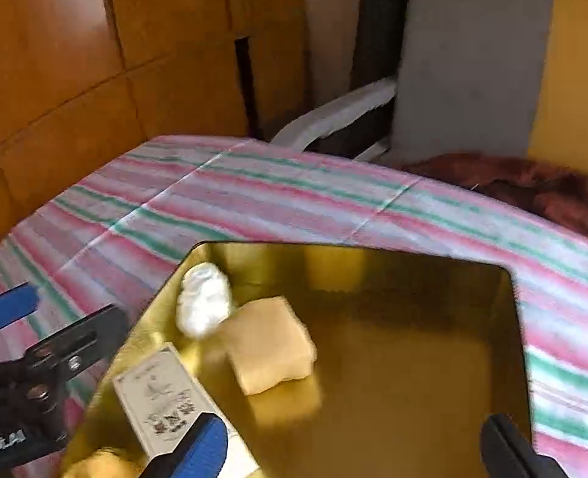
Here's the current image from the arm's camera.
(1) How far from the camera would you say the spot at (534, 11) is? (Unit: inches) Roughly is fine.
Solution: roughly 25 inches
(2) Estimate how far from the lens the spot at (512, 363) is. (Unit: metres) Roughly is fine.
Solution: roughly 0.20 metres
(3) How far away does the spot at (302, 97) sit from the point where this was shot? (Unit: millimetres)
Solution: roughly 1396 millimetres
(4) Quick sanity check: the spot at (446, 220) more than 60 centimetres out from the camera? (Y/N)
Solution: N
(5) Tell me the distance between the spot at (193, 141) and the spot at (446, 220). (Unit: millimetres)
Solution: roughly 535 millimetres
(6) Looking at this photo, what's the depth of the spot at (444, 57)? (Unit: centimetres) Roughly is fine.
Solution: roughly 84 centimetres
